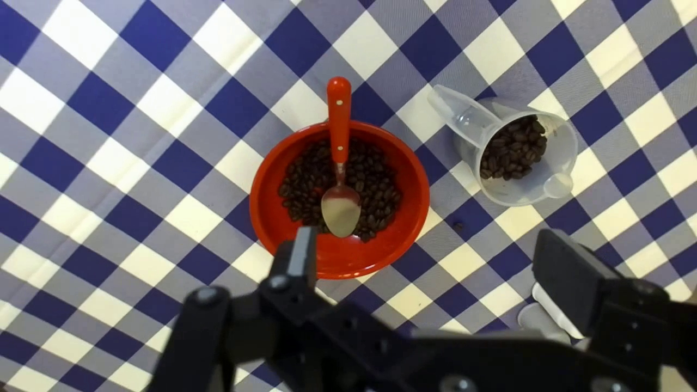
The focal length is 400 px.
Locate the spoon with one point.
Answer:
(340,125)

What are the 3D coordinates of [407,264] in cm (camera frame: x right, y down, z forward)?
(6.9, 8.0, 46.1)

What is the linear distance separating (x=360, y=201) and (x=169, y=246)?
0.210 m

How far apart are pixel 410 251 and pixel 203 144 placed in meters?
0.247

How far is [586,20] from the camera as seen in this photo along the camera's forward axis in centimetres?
36.1

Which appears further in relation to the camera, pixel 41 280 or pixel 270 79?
pixel 41 280

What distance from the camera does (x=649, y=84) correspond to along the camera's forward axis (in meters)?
0.388

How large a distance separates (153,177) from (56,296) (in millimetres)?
193

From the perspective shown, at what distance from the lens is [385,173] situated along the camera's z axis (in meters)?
0.393

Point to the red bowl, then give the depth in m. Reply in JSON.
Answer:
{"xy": [348, 261], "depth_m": 0.407}

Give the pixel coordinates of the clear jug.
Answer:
(560, 150)

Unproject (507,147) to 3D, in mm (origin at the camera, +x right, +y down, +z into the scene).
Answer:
(136, -41, 340)

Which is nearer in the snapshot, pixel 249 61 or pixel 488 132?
pixel 488 132

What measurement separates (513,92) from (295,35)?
21.1cm

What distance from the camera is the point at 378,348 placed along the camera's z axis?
83 millimetres

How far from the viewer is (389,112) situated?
0.379m

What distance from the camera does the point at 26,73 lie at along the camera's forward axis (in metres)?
0.334

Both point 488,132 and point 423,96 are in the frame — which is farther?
point 423,96

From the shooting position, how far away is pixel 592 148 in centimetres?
41.2

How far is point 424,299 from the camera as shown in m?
0.487
